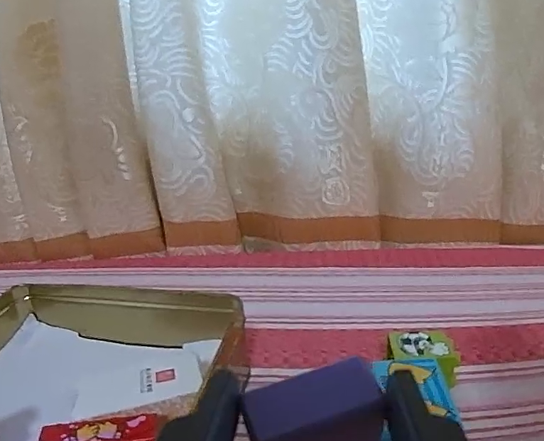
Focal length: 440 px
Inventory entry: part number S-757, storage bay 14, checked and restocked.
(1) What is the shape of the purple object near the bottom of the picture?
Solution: A rectangular block
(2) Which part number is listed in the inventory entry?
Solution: The part number listed is S-757.
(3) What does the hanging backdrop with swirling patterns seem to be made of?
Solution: Patterned fabric
(4) From where the camera sits, does the purple rectangular foam block located at (313, 425) lie nearer than the red-striped counter located at (537, 369)? Reply YES or NO.
Solution: YES
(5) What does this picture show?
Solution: A dark gripper is at a purple block on a red-and-white striped surface, with an open gold-coloured container on the left, small colourful packages on the right and cream curtains behind.
